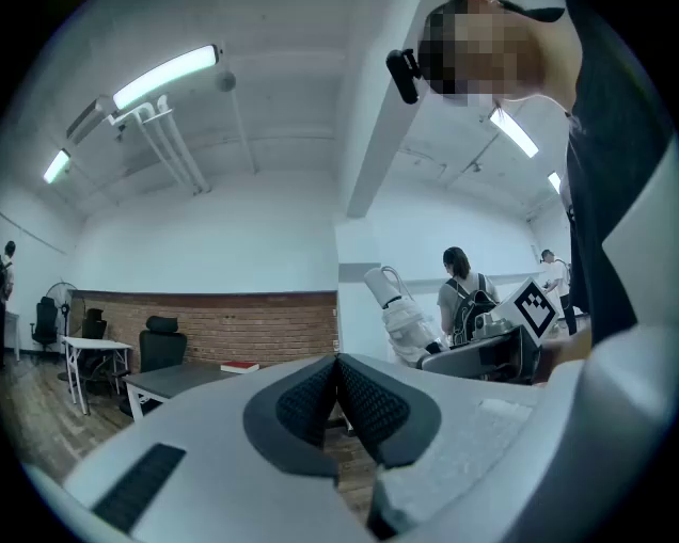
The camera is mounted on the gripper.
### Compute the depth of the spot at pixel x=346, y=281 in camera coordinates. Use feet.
Maybe 5.2ft.

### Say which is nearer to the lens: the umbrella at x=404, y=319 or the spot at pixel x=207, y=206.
the umbrella at x=404, y=319

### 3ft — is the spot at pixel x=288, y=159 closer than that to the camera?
No.

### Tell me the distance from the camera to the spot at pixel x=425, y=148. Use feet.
Maybe 5.7ft.

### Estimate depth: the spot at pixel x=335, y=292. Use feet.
About 5.7ft from the camera.

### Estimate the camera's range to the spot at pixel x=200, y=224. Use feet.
Approximately 5.2ft.

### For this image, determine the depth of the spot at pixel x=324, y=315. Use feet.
About 5.4ft from the camera.

